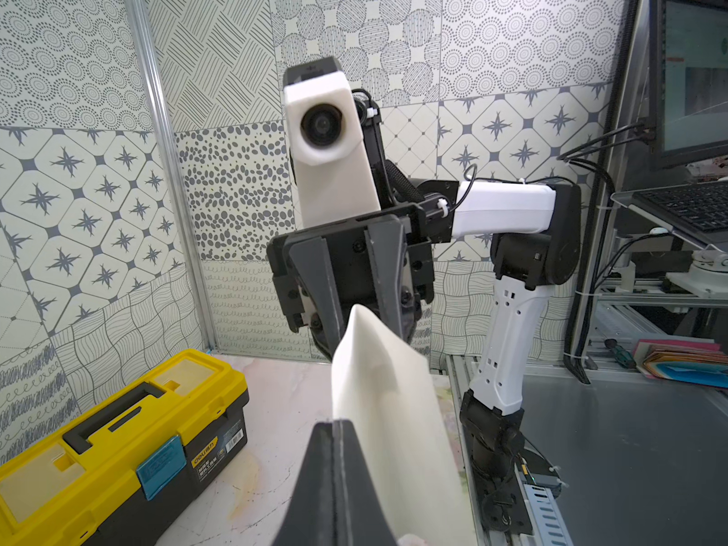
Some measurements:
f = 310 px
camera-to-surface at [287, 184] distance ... 774 millimetres
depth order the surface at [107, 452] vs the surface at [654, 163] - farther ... the surface at [654, 163]
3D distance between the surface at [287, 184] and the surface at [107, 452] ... 609 millimetres
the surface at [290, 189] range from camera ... 778 millimetres
